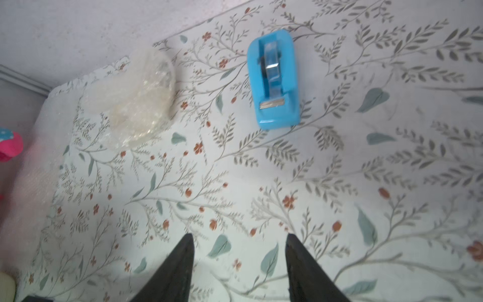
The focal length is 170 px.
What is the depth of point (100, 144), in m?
0.360
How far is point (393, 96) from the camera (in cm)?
16.9
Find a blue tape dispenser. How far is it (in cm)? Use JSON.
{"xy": [270, 54], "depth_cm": 18.2}
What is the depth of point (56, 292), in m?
0.300
